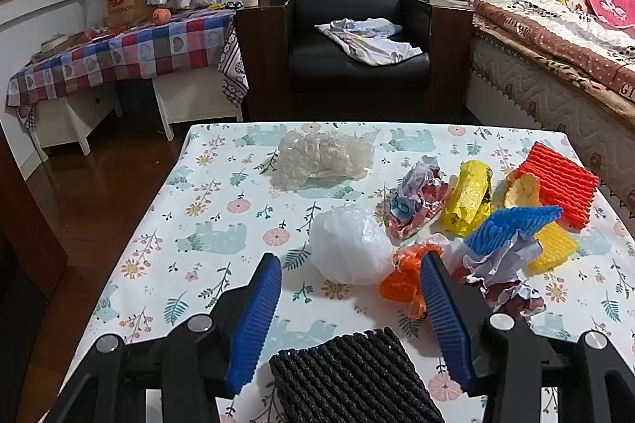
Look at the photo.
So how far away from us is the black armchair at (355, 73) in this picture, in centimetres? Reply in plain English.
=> The camera is separated from the black armchair at (355, 73) by 117.7 cm.
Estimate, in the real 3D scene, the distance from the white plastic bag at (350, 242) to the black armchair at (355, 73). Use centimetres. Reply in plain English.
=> In the real scene, the white plastic bag at (350, 242) and the black armchair at (355, 73) are separated by 104.7 cm, point to point.
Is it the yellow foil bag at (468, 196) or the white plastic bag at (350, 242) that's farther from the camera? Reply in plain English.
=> Between the yellow foil bag at (468, 196) and the white plastic bag at (350, 242), the greater distance from the camera belongs to the yellow foil bag.
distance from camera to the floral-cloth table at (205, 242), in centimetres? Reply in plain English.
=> Looking through the camera, the floral-cloth table at (205, 242) is about 27.2 cm away.
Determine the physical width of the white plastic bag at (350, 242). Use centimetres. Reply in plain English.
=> To grasp the white plastic bag at (350, 242), the gripper must open about 5.9 cm.
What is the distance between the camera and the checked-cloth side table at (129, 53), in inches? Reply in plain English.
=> In camera coordinates, the checked-cloth side table at (129, 53) has a depth of 41.2 in.
